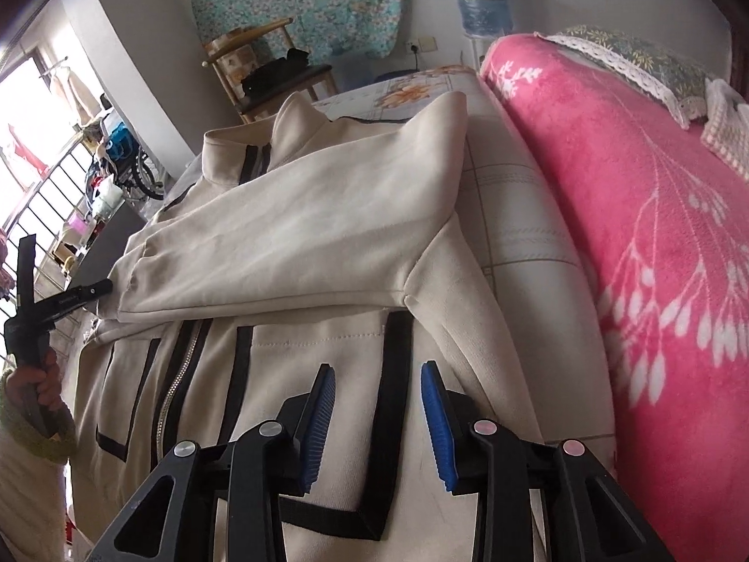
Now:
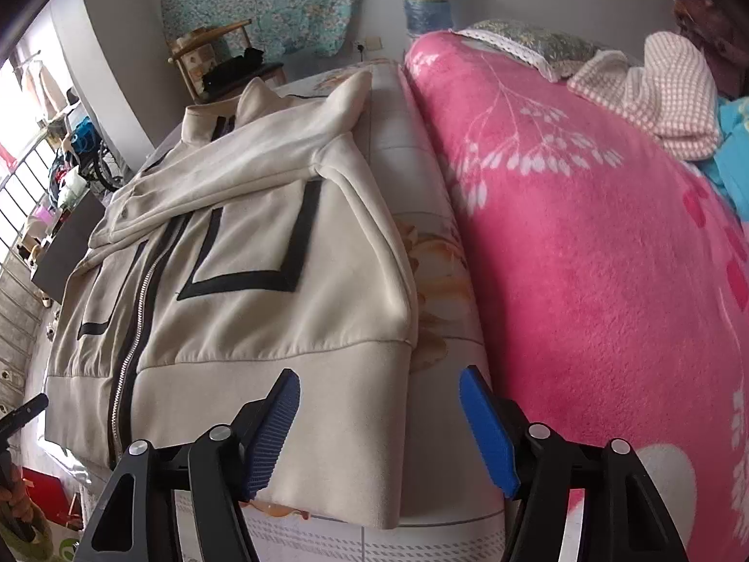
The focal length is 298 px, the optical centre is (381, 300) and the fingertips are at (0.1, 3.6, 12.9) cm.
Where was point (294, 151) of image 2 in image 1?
[363, 257]
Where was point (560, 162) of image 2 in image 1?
[747, 332]
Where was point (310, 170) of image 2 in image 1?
[394, 297]
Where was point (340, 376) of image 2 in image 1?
out of view
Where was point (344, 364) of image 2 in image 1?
out of view
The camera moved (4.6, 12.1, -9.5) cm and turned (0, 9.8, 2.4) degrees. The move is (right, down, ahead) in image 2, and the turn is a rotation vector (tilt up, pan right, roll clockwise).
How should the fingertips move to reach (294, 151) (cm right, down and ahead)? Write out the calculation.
In image 1: (363, 257)
Lens distortion: too large to triangulate
Depth ≈ 25.3 cm
Right of the camera ≈ -8.4 cm
Down from the camera ≈ -14.3 cm
From the fingertips = (right, down, depth) - fingertips = (-8.4, -14.3, 25.3) - (0.1, 3.6, 12.9) = (-8.5, -17.9, 12.4) cm
Between the fingers? no
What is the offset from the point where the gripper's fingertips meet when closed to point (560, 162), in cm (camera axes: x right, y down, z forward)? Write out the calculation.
In image 1: (747, 332)
Lens distortion: too large to triangulate
Depth ≈ 19.1 cm
Right of the camera ≈ 14.4 cm
Down from the camera ≈ -11.1 cm
From the fingertips = (right, down, depth) - fingertips = (14.4, -11.1, 19.1) - (0.1, 3.6, 12.9) = (14.3, -14.7, 6.2) cm
Between the fingers? no
